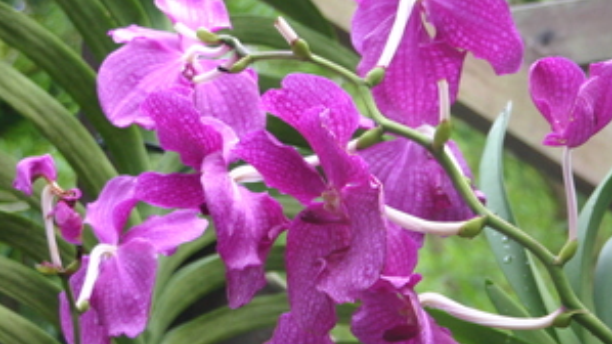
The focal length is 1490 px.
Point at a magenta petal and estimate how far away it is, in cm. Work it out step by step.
Position in the image: (240, 230)
Endpoints: (220, 156), (254, 293)
Size in pixels = √((254 − 220)² + (293 − 156)²) = 141 px
Real size ≈ 5.0 cm
Distance = focal length × real size ÷ size in pixels = 1490 × 5.0 ÷ 141 = 52.8 cm
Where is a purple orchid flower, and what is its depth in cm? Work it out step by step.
Position in the image: (326, 197)
Endpoints: (301, 74), (332, 326)
Size in pixels = √((332 − 301)² + (326 − 74)²) = 254 px
Real size ≈ 8.8 cm
Distance = focal length × real size ÷ size in pixels = 1490 × 8.8 ÷ 254 = 51.6 cm
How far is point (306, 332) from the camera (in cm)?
53.3
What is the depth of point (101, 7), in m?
0.86
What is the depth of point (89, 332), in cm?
58.1
